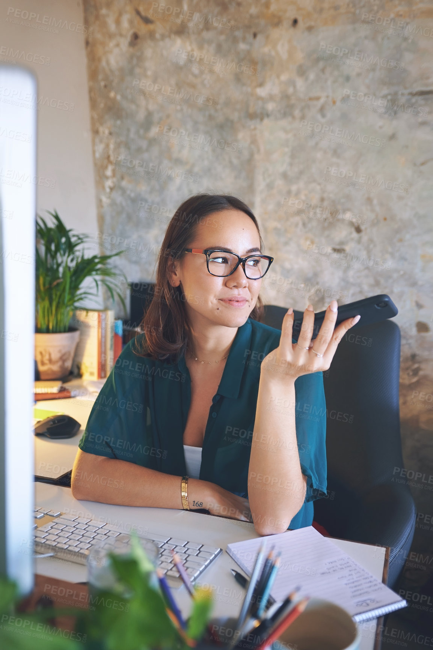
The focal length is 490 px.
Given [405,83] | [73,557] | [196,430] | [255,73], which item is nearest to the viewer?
[73,557]

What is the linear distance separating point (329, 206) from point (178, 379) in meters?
1.27

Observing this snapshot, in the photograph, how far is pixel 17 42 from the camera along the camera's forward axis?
7.50ft

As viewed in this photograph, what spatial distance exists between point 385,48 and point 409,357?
130 centimetres

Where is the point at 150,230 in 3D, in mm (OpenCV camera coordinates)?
(-376, -537, 2783)

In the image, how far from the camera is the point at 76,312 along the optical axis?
2389mm

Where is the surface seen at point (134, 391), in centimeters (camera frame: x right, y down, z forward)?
(-23, 19, 138)

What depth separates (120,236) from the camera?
2850mm

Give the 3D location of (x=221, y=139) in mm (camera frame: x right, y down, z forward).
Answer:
(23, -960, 2523)

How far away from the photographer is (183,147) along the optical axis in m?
2.63

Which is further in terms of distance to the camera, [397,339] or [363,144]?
[363,144]

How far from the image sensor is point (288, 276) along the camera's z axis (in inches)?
94.2

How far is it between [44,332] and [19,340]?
196 centimetres

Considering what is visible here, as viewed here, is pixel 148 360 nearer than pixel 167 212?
Yes

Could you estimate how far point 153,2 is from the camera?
2.55 m

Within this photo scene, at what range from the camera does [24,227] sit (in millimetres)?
387

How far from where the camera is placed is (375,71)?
2076 millimetres

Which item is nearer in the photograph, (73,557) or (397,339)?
(73,557)

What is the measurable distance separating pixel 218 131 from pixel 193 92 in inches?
9.9

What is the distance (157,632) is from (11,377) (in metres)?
0.22

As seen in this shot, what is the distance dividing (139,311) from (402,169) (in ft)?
4.80

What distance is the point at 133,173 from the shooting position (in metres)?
2.77

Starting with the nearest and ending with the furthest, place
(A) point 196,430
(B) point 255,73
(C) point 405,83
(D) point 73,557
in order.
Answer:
(D) point 73,557 < (A) point 196,430 < (C) point 405,83 < (B) point 255,73
